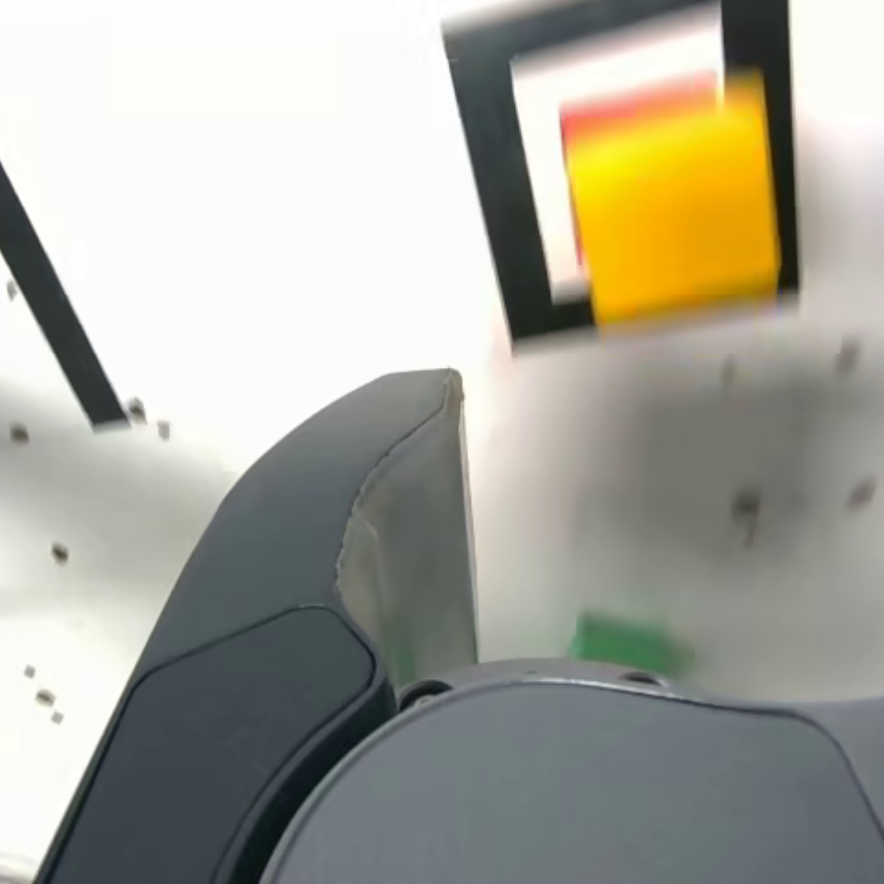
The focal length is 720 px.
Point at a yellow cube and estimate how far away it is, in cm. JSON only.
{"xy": [673, 192], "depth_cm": 17.6}
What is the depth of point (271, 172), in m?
0.25
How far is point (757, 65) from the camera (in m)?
0.21
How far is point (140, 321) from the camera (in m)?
0.28
